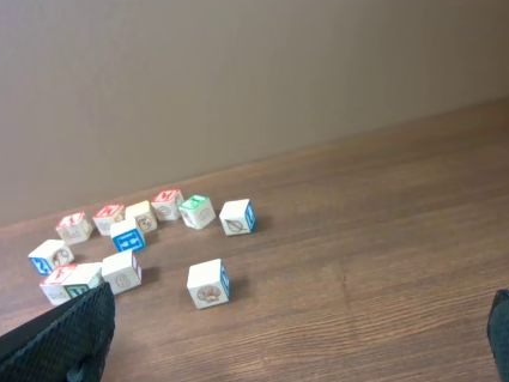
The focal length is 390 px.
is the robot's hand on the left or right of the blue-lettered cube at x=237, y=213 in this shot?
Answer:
right
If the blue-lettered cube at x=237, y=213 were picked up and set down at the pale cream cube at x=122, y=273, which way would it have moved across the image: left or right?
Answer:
left
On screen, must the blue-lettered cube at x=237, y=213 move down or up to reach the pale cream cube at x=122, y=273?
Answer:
down
